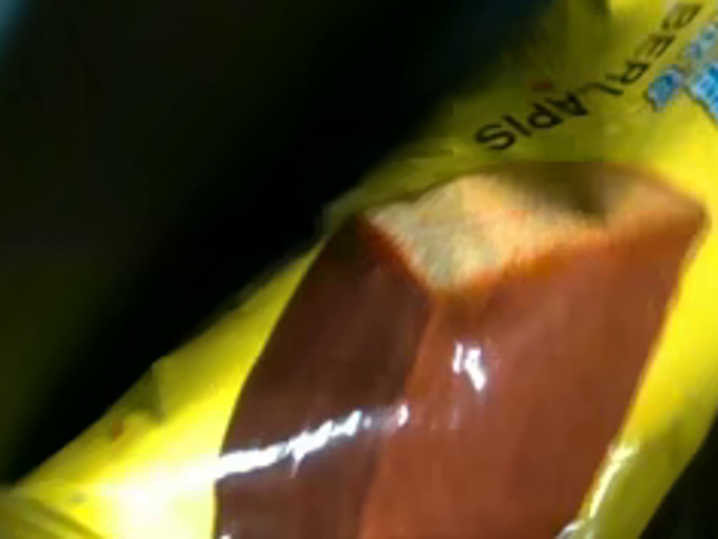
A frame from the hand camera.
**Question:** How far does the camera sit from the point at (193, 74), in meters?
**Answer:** 0.130 meters

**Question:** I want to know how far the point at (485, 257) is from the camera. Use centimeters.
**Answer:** 9.8 centimeters

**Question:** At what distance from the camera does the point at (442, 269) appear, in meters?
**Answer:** 0.098 meters

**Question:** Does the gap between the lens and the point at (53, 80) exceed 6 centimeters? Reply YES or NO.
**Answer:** YES

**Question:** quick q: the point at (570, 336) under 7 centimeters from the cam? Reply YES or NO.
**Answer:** NO

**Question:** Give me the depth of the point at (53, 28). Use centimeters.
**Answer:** 12.9 centimeters

